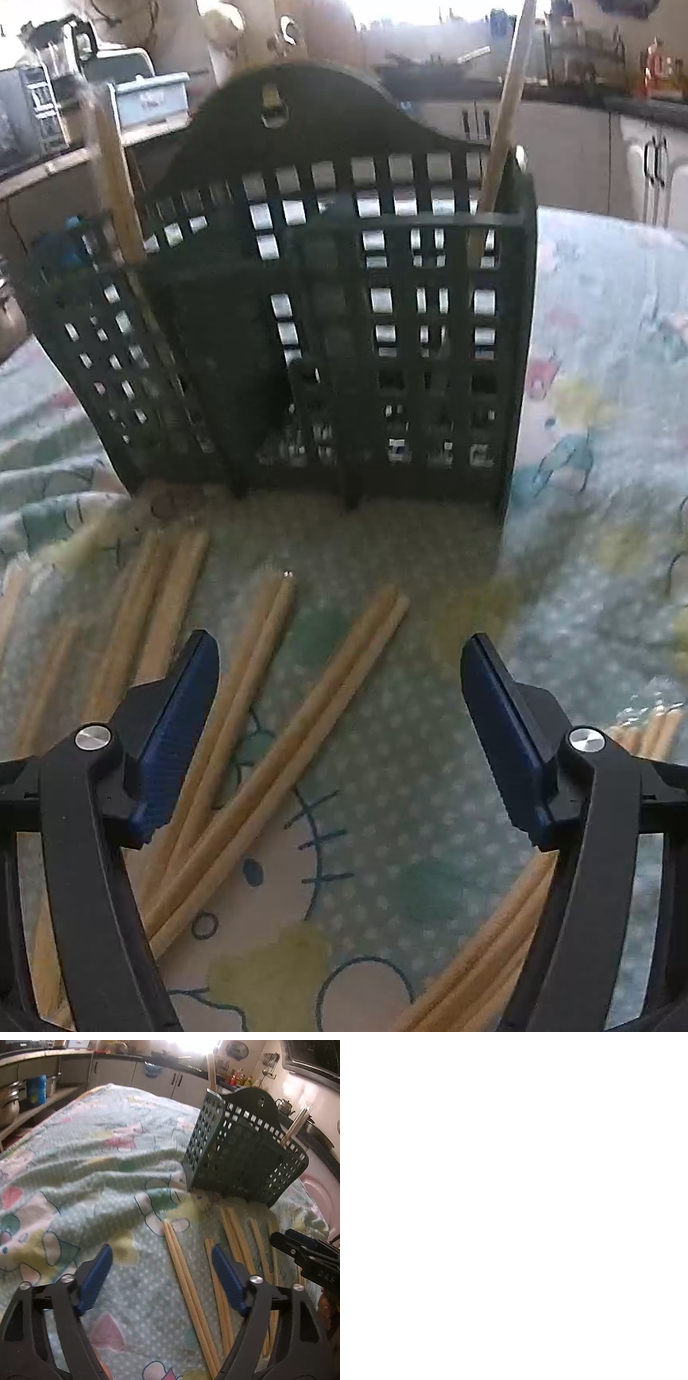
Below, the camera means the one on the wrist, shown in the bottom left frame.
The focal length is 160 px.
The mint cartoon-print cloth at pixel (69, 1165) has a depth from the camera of 164 mm.
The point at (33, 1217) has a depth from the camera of 114 mm.
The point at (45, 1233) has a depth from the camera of 104 mm.
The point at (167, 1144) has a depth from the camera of 261 mm.
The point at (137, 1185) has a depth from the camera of 179 mm.
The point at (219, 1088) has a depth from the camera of 1179 mm.
